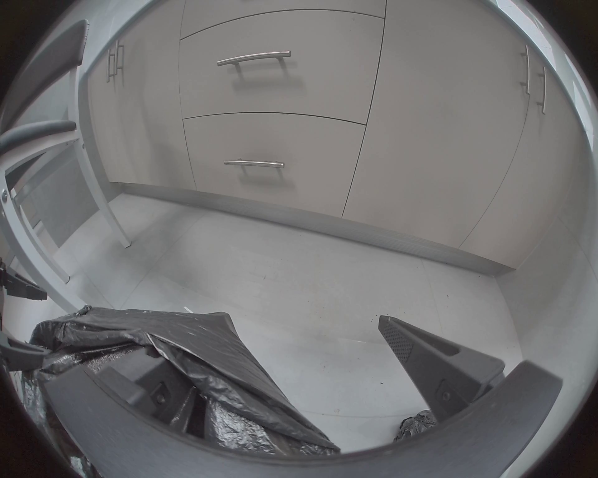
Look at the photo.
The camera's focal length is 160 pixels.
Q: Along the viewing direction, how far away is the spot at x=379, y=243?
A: 19.4 inches
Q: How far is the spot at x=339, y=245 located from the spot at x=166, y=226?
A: 24.1 inches
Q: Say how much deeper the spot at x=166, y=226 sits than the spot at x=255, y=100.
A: 8.7 inches
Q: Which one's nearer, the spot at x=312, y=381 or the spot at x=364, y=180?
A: The spot at x=312, y=381
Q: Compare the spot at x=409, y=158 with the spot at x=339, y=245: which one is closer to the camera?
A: The spot at x=409, y=158
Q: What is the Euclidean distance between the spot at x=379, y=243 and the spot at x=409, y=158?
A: 11.4 inches
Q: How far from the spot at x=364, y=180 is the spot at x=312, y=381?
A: 16.2 inches
